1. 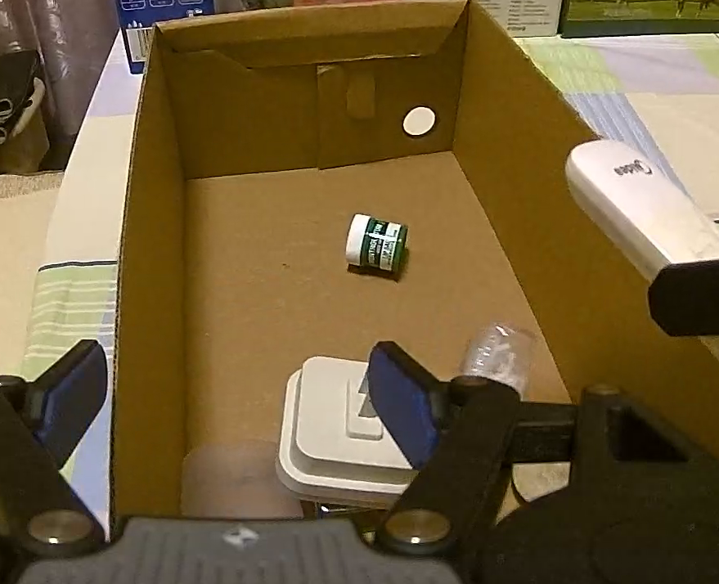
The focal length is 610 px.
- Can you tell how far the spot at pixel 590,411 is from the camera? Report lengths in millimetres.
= 95
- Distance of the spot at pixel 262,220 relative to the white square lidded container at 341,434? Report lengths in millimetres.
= 201
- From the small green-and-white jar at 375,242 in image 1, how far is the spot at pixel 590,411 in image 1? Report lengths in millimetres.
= 271
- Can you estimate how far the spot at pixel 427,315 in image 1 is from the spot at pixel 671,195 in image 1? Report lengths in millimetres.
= 200
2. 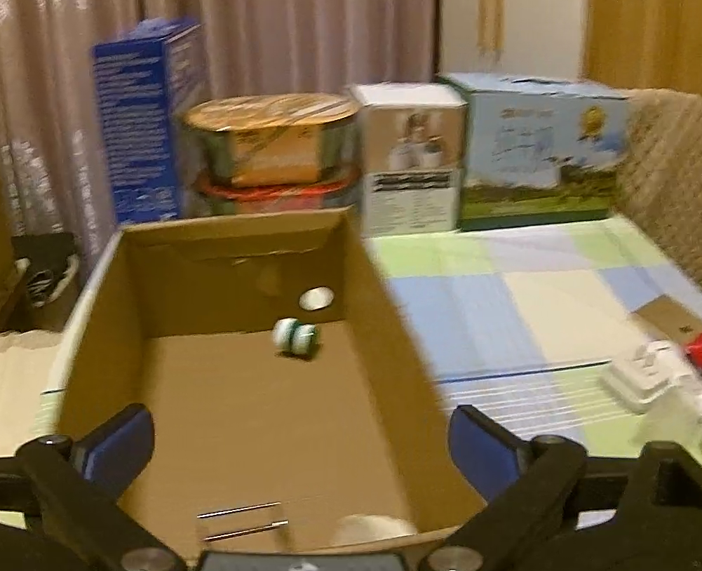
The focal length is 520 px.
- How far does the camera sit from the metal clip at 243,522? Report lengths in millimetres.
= 338
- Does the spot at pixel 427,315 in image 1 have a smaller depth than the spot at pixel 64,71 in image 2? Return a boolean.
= True
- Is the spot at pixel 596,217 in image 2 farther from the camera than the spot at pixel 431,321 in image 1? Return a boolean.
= True
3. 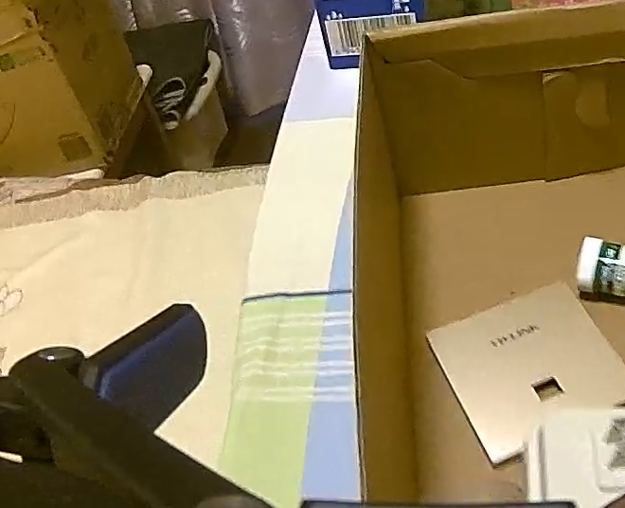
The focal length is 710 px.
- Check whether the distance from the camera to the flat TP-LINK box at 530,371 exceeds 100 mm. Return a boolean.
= True
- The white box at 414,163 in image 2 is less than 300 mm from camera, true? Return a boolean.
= False
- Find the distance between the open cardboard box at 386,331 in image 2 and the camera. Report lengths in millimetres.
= 380
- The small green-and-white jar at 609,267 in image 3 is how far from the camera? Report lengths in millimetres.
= 358
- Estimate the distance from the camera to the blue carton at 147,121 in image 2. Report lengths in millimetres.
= 540
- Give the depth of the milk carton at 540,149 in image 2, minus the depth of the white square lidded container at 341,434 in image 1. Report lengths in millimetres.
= 429
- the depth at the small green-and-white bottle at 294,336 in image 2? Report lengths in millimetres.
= 490
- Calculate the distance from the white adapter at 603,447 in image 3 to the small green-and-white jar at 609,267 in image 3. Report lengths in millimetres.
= 131
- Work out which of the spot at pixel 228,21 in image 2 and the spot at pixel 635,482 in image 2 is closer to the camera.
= spot at pixel 635,482 in image 2
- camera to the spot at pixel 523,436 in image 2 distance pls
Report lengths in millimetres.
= 417
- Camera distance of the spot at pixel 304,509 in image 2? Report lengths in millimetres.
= 350
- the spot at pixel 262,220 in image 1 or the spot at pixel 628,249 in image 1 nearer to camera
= spot at pixel 628,249 in image 1
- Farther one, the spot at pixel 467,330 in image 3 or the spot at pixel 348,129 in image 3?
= spot at pixel 348,129 in image 3
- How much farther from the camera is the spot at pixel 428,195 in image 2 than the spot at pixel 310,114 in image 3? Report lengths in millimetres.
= 121
